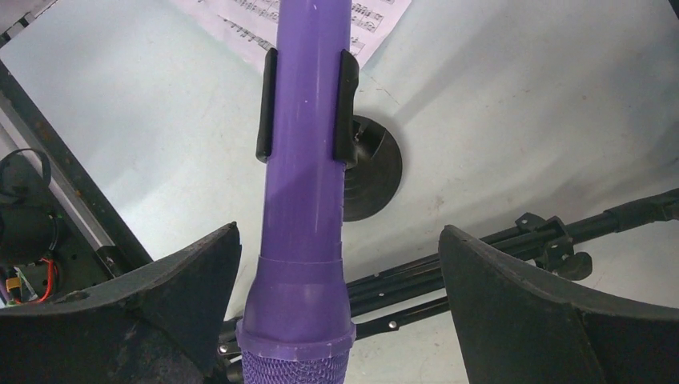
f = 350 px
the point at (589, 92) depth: 36 cm
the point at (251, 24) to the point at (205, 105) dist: 11 cm
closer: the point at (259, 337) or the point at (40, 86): The point at (259, 337)
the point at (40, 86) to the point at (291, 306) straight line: 48 cm
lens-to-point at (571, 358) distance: 6 cm
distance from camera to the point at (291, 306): 13 cm
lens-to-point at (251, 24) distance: 40 cm
